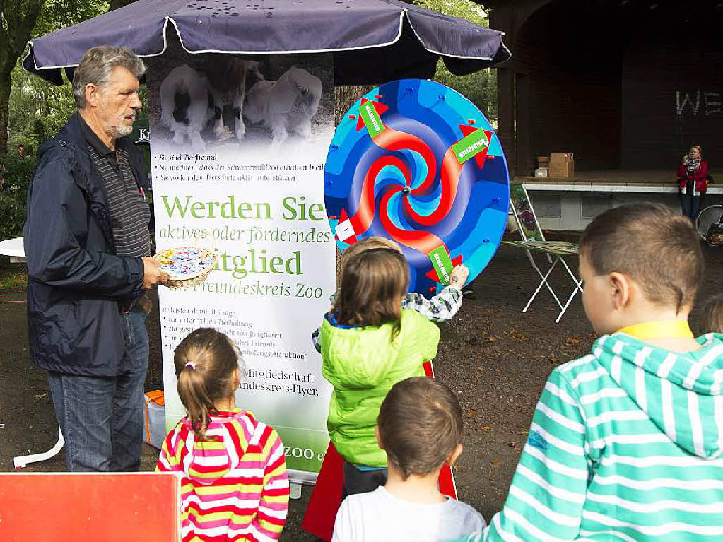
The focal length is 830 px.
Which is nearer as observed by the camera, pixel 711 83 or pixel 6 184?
pixel 6 184

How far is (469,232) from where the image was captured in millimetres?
3266

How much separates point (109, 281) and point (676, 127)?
20.3m

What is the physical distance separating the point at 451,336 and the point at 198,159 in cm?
386

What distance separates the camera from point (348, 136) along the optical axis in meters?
3.51

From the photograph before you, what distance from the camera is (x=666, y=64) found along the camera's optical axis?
20.8 meters

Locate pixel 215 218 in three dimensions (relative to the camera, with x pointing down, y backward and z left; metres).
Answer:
(-0.26, -4.16, 0.73)

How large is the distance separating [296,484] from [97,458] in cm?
127

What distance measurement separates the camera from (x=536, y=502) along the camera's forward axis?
1.58 m

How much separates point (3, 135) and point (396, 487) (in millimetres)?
14089

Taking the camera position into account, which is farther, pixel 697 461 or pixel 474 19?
pixel 474 19

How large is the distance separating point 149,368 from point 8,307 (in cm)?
389

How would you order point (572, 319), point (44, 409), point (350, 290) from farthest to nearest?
point (572, 319)
point (44, 409)
point (350, 290)

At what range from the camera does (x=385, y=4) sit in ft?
11.5

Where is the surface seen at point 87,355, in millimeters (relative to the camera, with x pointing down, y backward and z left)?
(300, -2935, 972)

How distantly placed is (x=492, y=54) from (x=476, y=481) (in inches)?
84.2

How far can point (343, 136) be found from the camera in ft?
11.6

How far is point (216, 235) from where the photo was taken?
4.18 m

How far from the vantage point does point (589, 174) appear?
17.8 meters

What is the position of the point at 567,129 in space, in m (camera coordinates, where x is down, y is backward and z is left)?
(-3.38, -19.83, -4.92)

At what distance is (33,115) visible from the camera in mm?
35931

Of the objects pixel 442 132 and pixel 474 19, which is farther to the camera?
pixel 474 19

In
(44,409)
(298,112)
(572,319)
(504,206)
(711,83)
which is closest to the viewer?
(504,206)
